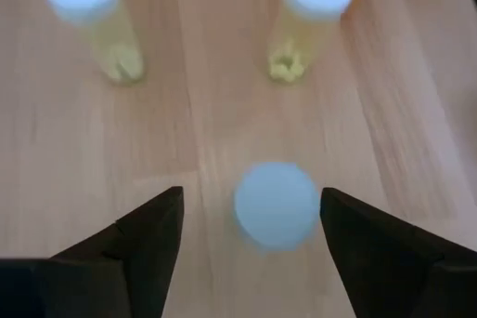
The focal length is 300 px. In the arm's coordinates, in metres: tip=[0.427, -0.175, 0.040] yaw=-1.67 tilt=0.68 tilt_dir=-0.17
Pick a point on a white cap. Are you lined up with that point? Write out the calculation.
White cap: pixel (275, 206)
Going straight down, the gripper lands at: (252, 205)
Offset right in the image ~ 0.004 m
Offset up in the image ~ -0.004 m
Image right, in the arm's axes = (cos(yaw), sin(yaw)) = (cos(-1.67), sin(-1.67)) = (-0.099, -0.995)
Image up, in the arm's axes = (-sin(yaw), cos(yaw)) = (0.995, -0.099)
Move = offset right * image right + offset up * image up = 0.004 * (-0.099, -0.995) + (-0.004) * (0.995, -0.099) = (-0.004, -0.004) m
Goal = tip + move = (0.427, -0.175) + (-0.004, -0.004) = (0.423, -0.179) m
Distance to move = sqrt((-0.004)**2 + (-0.004)**2) = 0.006 m
Lined up (within 0.02 m)? 0.006 < 0.02, so yes
